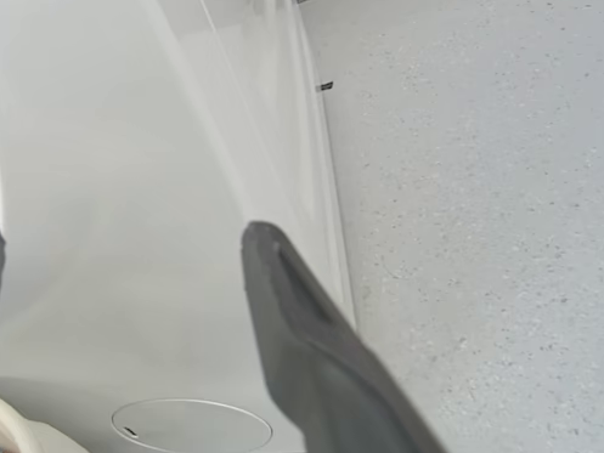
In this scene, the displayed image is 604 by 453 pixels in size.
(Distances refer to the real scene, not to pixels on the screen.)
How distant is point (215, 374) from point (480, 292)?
0.926ft

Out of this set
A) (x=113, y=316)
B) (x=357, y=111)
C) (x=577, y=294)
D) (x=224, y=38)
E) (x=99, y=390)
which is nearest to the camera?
(x=224, y=38)

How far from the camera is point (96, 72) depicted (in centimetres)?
19.0

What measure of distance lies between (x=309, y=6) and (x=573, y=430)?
2.021 feet

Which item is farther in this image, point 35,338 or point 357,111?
point 357,111

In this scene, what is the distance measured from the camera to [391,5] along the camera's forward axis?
83.4 centimetres

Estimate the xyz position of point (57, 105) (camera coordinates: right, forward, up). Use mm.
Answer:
(-86, 199, 43)

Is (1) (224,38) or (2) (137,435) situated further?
(2) (137,435)

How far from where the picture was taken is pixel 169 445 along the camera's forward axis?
46.6 centimetres

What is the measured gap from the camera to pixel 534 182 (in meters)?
0.628

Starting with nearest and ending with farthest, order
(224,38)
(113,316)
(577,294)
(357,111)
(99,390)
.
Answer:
(224,38)
(113,316)
(99,390)
(577,294)
(357,111)

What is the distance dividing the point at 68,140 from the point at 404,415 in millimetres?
174

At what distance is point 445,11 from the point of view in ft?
2.641

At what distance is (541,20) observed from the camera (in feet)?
2.484

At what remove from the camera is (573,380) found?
51.8 centimetres

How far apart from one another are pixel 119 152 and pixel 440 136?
1.671ft

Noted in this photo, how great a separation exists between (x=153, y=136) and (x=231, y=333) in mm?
149

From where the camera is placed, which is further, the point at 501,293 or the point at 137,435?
the point at 501,293

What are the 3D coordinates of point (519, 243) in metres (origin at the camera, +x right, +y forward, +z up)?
(0.179, 0.594, -0.012)

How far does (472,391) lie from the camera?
0.525 m

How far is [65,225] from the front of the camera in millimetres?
253

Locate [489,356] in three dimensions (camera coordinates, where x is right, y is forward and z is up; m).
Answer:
(0.137, 0.539, -0.099)

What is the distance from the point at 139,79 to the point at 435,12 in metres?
0.685
